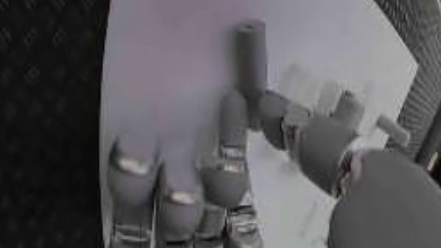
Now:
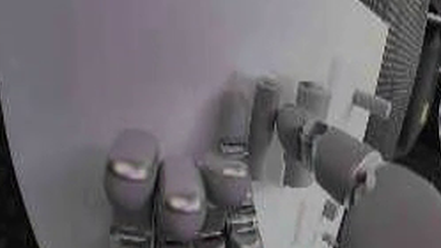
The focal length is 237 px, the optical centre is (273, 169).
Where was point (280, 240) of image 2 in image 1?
[286, 232]
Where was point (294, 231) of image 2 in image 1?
[300, 228]
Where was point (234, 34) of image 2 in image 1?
[293, 27]
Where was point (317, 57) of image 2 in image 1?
[353, 72]
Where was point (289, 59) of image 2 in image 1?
[330, 65]
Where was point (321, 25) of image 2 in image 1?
[362, 45]
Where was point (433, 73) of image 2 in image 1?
out of view
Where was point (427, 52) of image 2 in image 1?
out of view
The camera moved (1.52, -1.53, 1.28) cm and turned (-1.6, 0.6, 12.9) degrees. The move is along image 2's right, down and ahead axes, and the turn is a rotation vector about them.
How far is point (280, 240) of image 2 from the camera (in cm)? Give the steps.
In image 1: (286, 232)
Lens distortion: too large to triangulate
Depth: about 24.2 cm
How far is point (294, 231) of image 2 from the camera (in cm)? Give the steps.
In image 1: (300, 228)
Lens distortion: too large to triangulate
Depth: about 26.2 cm
